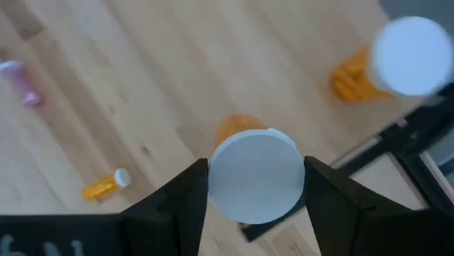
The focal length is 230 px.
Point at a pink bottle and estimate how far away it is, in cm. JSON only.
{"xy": [13, 70], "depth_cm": 31.9}
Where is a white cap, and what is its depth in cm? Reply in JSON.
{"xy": [256, 171], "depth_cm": 9.6}
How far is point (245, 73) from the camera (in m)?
0.192
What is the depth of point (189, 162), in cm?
33.9
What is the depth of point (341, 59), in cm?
19.2
